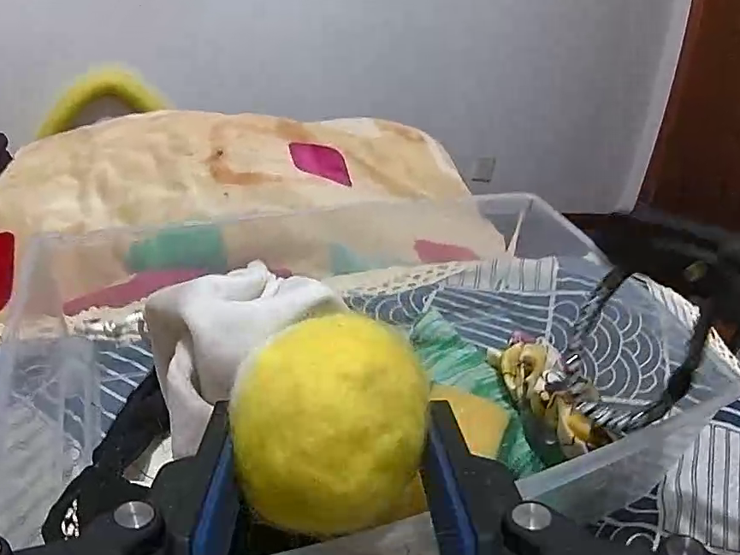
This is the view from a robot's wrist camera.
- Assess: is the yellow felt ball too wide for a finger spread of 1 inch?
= yes
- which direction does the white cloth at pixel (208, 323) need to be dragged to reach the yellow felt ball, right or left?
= right
